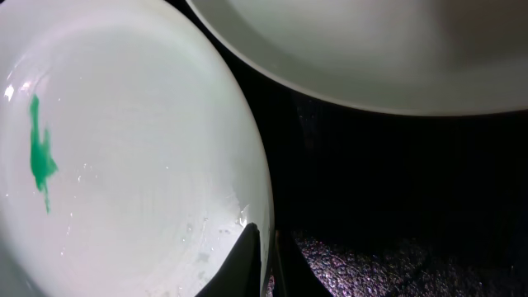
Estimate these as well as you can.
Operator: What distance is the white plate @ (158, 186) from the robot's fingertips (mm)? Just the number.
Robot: 57
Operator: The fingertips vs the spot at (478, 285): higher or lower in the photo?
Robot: higher
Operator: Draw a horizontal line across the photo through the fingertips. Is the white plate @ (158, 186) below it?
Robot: no
